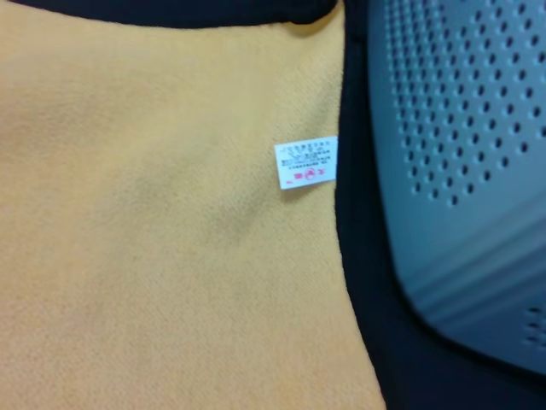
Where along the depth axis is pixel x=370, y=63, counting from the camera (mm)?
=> Roughly 317 mm.
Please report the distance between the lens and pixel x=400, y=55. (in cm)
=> The depth is 29.5 cm.
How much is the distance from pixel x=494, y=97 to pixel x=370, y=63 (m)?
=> Roughly 0.108 m.
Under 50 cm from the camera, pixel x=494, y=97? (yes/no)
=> yes
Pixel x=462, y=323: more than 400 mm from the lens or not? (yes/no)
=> no
